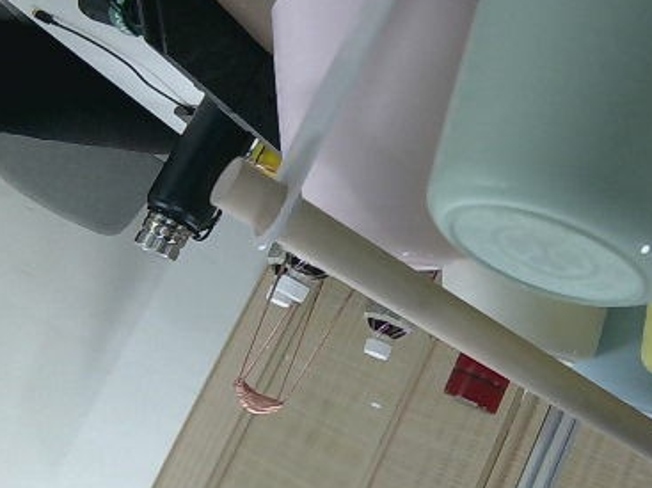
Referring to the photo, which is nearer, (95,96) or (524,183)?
(524,183)

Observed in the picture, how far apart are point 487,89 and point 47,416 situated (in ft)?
8.408

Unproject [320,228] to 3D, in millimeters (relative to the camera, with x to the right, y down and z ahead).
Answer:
(-1, -4, 213)

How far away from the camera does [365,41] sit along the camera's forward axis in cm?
21.9

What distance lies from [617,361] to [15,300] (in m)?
2.335

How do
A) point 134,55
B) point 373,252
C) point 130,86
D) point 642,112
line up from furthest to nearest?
1. point 130,86
2. point 134,55
3. point 373,252
4. point 642,112

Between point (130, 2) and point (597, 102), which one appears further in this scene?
point (130, 2)

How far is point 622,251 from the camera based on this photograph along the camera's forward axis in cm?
15.1

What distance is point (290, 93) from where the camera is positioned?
0.881 feet

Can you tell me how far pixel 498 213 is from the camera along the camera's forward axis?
159mm

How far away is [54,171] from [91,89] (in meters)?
0.519

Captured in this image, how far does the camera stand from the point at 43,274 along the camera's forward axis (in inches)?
96.75

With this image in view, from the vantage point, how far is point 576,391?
0.817ft

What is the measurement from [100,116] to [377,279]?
1217mm

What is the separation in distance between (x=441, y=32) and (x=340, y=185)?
5.6 cm

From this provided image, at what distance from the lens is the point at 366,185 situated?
24.8 centimetres

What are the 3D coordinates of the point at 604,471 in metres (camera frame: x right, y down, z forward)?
(0.477, 0.390, 1.365)

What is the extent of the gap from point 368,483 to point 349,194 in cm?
153.3

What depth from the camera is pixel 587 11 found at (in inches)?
6.12

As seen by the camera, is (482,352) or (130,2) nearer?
(482,352)

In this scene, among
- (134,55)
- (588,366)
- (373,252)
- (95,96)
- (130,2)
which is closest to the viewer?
(373,252)

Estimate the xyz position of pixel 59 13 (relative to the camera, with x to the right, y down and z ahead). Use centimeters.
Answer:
(-32.1, -28.0, 105.7)

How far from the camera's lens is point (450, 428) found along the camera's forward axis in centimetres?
160.6
